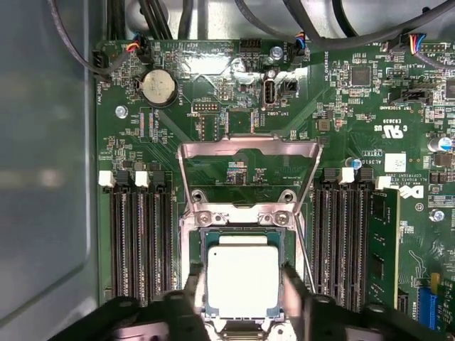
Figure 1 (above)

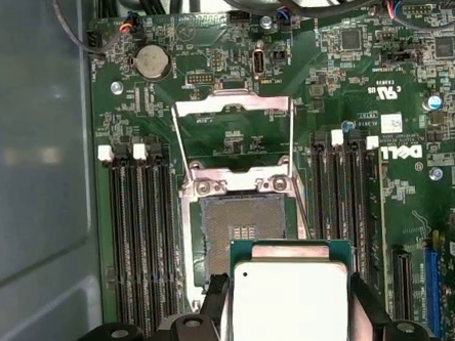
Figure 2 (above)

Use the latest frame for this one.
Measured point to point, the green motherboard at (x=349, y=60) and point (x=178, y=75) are 4.2 inches apart.
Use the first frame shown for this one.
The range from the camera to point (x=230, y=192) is 6.8 inches.
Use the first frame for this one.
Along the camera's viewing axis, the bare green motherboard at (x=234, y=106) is 6.8 inches out.
